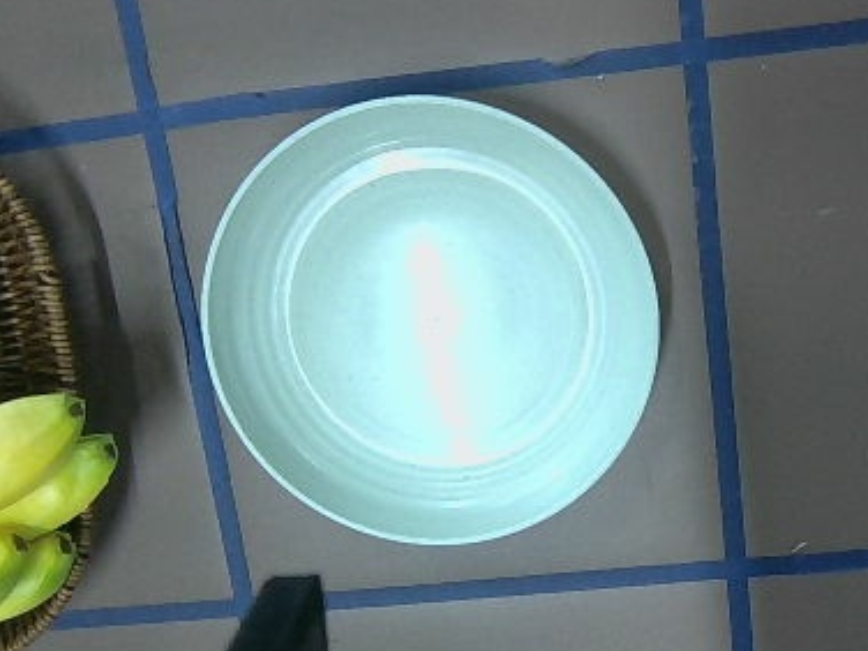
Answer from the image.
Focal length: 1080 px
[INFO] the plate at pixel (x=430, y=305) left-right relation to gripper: left
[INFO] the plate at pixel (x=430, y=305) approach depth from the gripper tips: 322 mm
